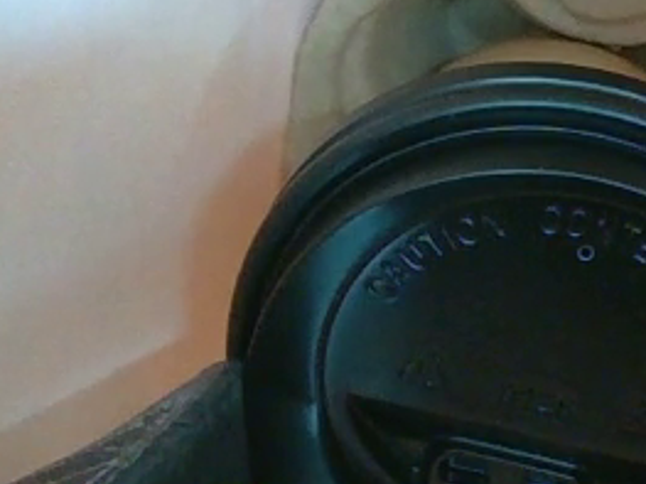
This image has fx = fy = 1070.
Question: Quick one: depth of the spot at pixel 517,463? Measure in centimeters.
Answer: That's 13.8 centimeters.

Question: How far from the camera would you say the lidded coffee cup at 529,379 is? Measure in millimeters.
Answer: Approximately 134 millimeters.

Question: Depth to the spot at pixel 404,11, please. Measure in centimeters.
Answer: Looks like 19.2 centimeters.

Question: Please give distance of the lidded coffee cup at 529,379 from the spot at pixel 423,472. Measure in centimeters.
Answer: Estimated: 2.0 centimeters.

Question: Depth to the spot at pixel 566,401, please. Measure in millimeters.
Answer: Approximately 134 millimeters.

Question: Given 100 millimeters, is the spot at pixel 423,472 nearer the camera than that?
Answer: No

